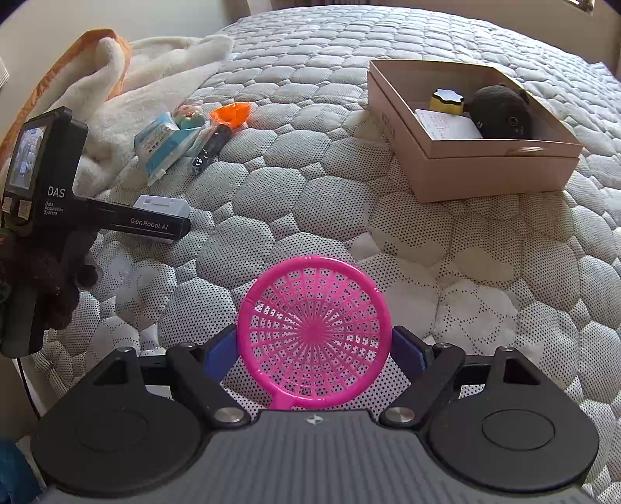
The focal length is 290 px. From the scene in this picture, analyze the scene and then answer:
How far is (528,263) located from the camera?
0.649ft

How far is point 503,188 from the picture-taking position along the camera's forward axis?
0.743 ft

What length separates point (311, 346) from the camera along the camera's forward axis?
13.0 centimetres

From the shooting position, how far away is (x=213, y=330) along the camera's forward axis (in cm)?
21.0

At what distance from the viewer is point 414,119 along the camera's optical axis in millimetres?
206

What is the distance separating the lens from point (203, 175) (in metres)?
0.31

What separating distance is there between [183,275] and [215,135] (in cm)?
18.8

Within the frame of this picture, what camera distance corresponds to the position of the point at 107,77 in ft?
0.92

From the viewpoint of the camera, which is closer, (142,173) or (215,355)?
(215,355)

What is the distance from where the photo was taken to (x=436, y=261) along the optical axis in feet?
0.70

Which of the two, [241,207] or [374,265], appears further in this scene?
[241,207]

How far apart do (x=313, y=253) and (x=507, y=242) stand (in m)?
0.17

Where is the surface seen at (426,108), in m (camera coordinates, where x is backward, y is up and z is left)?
(-0.319, 0.200, -0.145)

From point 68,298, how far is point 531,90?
715mm

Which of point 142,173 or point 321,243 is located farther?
point 142,173

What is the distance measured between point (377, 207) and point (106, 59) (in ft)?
1.51

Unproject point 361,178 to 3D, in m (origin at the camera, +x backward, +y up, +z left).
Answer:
(-0.269, 0.081, -0.044)

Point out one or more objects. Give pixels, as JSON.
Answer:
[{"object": "round pink mesh scoop", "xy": [312, 333]}]
